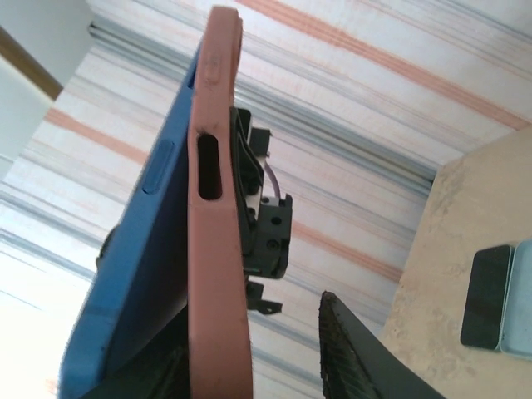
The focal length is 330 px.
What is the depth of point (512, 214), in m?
0.488
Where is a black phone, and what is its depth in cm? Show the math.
Location: (492, 262)
Edges: (478, 348), (494, 247)
Apparent size = sqrt((494 - 478)**2 + (348 - 247)**2) = 102 px
Real size ~ 14.5 cm
Distance from the camera = focal length * real size / apparent size = 330 * 14.5 / 102 = 46.9 cm
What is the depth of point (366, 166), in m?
0.835
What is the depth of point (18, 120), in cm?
198.9
